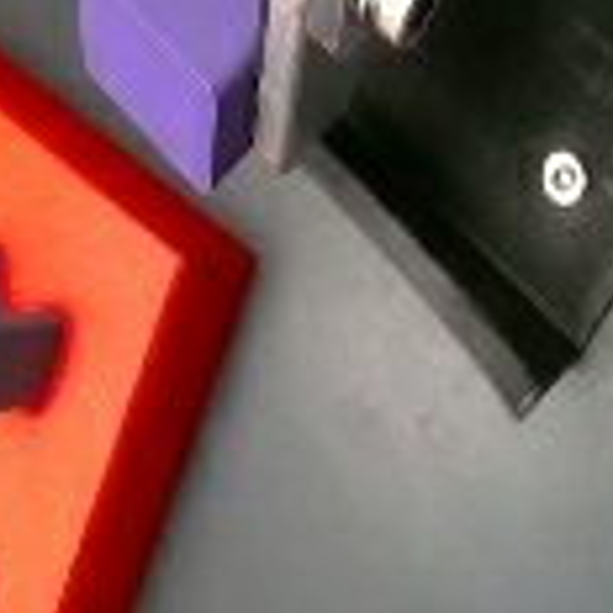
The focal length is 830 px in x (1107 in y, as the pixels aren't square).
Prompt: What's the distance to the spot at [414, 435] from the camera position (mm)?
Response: 254 mm.

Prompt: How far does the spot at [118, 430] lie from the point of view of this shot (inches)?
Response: 9.3 in.

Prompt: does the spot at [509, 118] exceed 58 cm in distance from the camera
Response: No.

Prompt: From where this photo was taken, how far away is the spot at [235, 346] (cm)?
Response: 27.6 cm.

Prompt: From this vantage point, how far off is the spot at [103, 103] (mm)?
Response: 293 mm.

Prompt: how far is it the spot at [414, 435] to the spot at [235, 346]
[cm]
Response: 6.1 cm.

